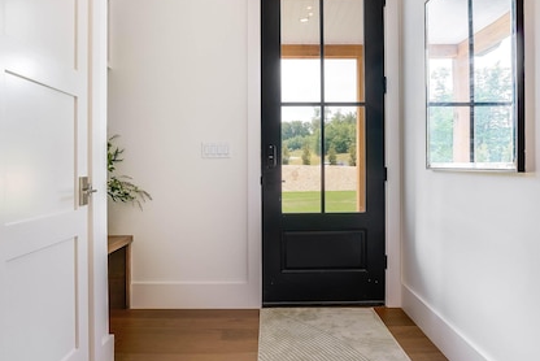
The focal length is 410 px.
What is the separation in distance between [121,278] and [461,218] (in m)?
2.12

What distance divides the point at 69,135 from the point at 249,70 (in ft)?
4.79

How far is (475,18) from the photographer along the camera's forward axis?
168 cm

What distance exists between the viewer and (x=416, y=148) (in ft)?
8.13

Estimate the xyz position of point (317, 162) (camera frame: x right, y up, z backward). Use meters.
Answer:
(0.32, 0.12, -2.78)

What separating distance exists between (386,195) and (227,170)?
1.08 m

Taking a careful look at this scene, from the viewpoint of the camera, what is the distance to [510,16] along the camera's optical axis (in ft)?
4.70

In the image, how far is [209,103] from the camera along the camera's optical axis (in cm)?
278

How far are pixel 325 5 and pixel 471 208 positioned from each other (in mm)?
1699

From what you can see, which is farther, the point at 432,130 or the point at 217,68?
the point at 217,68

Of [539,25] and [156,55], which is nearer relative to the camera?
[539,25]

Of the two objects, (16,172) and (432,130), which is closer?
(16,172)

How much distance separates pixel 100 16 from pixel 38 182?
84 cm

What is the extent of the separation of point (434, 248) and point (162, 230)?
5.60 feet

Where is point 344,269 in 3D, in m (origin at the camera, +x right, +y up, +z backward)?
(0.51, -0.60, -2.81)

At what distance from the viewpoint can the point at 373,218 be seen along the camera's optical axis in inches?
110

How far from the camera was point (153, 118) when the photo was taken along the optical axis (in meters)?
2.78

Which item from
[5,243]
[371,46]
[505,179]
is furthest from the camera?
[371,46]

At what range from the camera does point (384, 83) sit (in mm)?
2761

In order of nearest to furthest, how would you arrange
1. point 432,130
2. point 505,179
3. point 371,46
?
point 505,179
point 432,130
point 371,46

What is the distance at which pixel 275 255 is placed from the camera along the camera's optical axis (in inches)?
111

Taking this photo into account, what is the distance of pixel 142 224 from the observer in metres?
2.80

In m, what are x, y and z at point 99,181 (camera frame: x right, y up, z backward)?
(-0.72, 0.00, -1.77)
